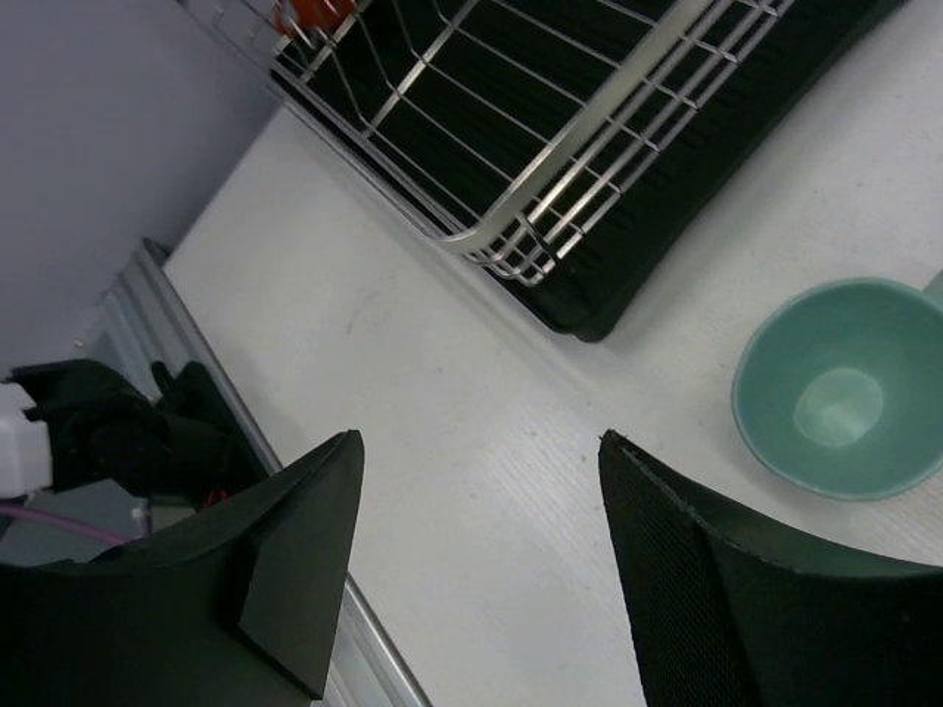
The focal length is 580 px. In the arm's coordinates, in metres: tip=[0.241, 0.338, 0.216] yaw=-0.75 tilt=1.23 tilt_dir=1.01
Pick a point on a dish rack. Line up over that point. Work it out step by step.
Dish rack: at (532, 170)
Spot straight below the gripper: (656, 493)
Gap right in the image ≈ -0.006 m
Gap up in the image ≈ 0.115 m
Image right, in the arm's axes = (cos(yaw), sin(yaw)) = (cos(-0.75), sin(-0.75)) = (0.732, -0.682)
Image up, in the arm's axes = (-sin(yaw), cos(yaw)) = (0.682, 0.732)
Move = gap right * image right + gap up * image up = -0.006 * (0.732, -0.682) + 0.115 * (0.682, 0.732) = (0.074, 0.088) m
Goal = tip + move = (0.241, 0.338) + (0.074, 0.088) = (0.315, 0.426) m
Length of the move = sqrt(0.074^2 + 0.088^2) = 0.115 m
Lined up before moving (within 0.02 m)? 0.115 >= 0.02, so no
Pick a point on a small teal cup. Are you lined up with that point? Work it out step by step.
Small teal cup: at (840, 374)
Spot straight below the gripper: (656, 493)
Gap right in the image ≈ 0.096 m
Gap up in the image ≈ 0.052 m
Image right, in the arm's axes = (cos(yaw), sin(yaw)) = (cos(-0.75), sin(-0.75)) = (0.732, -0.682)
Image up, in the arm's axes = (-sin(yaw), cos(yaw)) = (0.682, 0.732)
Move = gap right * image right + gap up * image up = 0.096 * (0.732, -0.682) + 0.052 * (0.682, 0.732) = (0.106, -0.027) m
Goal = tip + move = (0.241, 0.338) + (0.106, -0.027) = (0.347, 0.311) m
Length of the move = sqrt(0.106^2 + (-0.027)^2) = 0.109 m
Lined up (within 0.02 m)? 0.109 >= 0.02, so no
